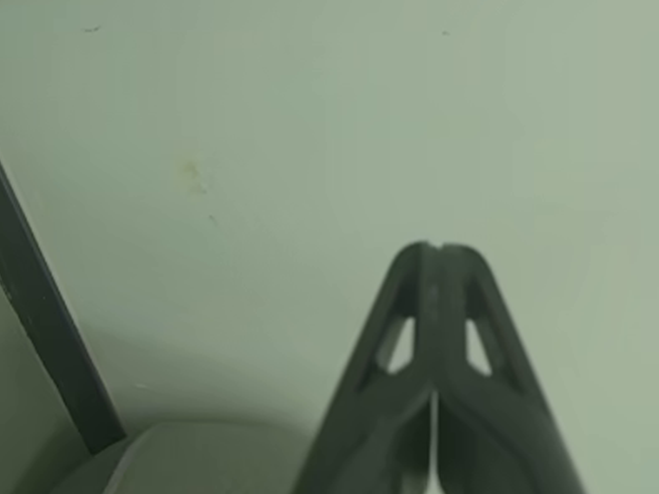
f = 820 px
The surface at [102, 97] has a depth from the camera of 49.2 cm.
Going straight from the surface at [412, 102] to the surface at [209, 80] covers 11.6 cm.
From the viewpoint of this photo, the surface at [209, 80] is 45.9 cm away.
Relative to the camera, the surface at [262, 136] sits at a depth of 46.9 cm.
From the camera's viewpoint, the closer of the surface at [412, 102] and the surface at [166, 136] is the surface at [412, 102].
